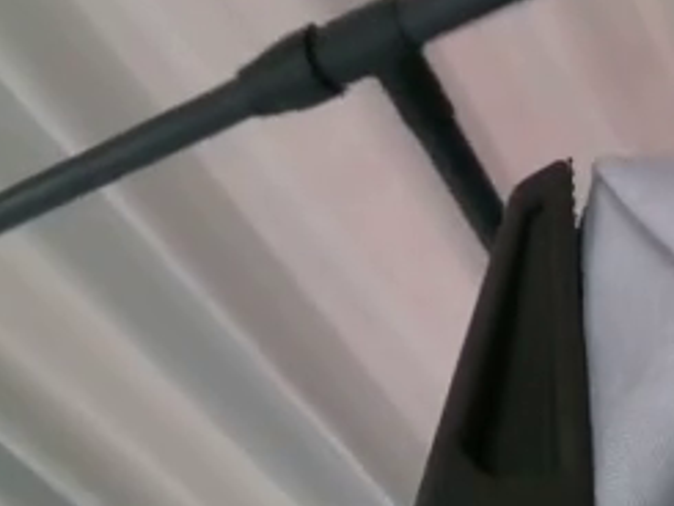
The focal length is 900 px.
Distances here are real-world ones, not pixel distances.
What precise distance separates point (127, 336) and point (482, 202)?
112.2 centimetres

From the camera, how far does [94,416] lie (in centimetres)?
162.7

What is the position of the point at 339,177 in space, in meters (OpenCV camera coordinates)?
(0.009, -0.107, 1.281)

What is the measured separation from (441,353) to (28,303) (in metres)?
0.65

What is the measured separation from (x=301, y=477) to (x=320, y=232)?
19.89 inches

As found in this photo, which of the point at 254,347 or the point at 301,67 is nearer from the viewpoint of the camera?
the point at 301,67

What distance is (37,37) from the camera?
1.23m

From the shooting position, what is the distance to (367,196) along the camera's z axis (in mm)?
1289

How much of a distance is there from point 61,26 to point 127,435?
2.437 feet

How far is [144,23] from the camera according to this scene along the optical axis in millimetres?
1188

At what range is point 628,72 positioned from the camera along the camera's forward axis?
1.11 metres

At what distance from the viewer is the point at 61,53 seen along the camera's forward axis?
1.24m

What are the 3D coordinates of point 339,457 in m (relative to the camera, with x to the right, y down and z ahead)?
(0.013, 0.364, 1.615)

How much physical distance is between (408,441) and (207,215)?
0.56 m

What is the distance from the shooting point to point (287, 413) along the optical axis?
1.56 metres

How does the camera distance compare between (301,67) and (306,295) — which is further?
(306,295)

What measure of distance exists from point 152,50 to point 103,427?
724 mm

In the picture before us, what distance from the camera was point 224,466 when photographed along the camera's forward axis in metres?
1.65

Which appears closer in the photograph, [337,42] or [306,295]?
[337,42]

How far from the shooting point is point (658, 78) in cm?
110.2

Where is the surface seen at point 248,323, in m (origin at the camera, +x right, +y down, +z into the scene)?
(-0.130, 0.111, 1.458)
